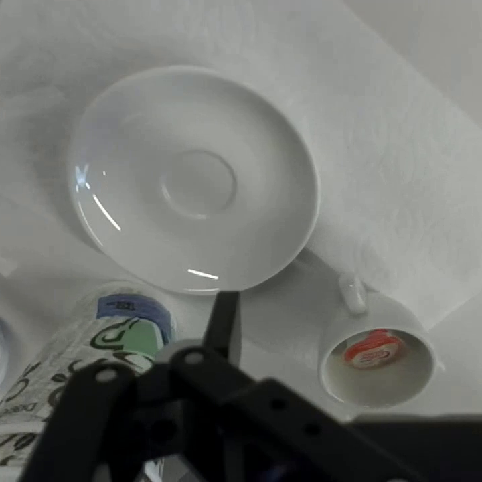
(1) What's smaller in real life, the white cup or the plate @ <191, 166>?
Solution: the white cup
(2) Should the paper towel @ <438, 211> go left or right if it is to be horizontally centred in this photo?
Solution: left
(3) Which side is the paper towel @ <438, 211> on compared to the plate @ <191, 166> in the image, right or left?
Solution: right
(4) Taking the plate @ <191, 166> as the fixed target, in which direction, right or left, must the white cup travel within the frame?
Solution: left
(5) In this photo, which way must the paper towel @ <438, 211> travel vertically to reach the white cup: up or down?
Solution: down
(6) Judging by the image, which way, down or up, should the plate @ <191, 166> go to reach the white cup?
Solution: down
